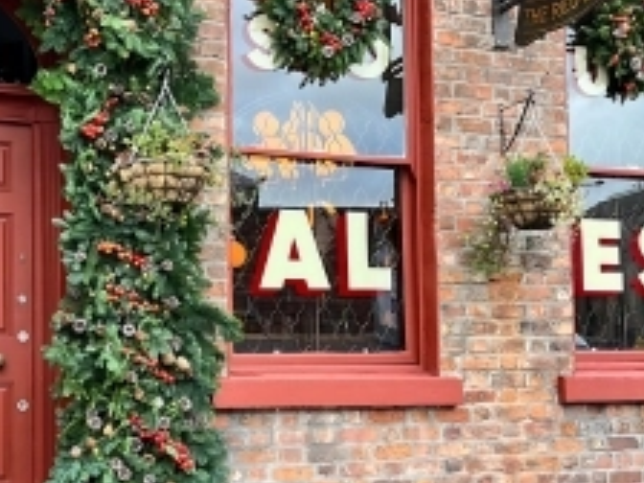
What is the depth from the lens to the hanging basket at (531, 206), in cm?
556.2
